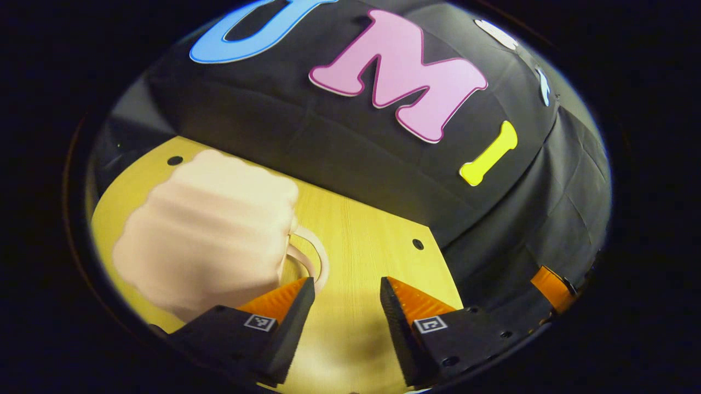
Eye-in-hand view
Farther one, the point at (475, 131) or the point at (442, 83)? the point at (475, 131)
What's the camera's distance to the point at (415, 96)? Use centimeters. approx. 28.8 cm
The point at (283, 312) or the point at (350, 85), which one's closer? the point at (283, 312)
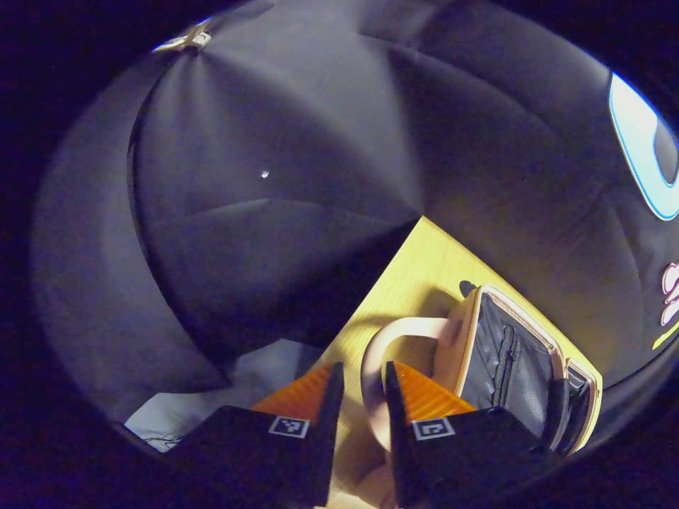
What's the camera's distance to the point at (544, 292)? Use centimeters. approx. 31.2 cm
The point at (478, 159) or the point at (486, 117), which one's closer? the point at (486, 117)
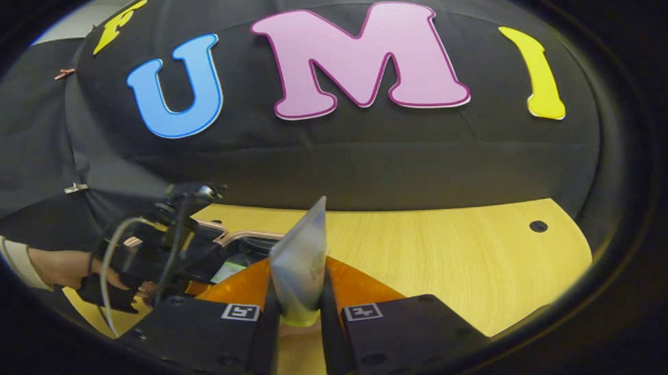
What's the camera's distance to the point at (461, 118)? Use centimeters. approx. 32.8 cm
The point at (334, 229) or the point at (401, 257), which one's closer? the point at (401, 257)
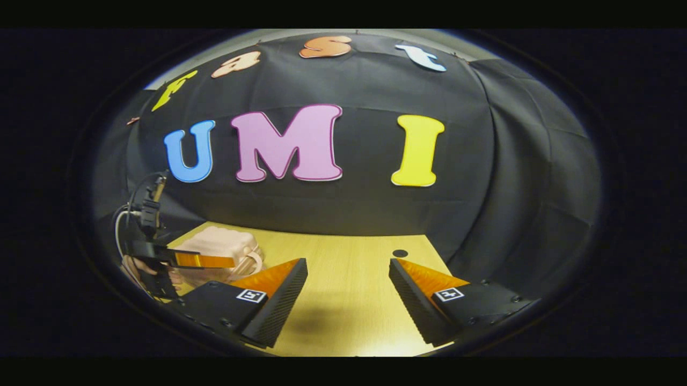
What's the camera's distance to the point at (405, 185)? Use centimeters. approx. 50.7 cm
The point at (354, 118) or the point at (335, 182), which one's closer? the point at (354, 118)
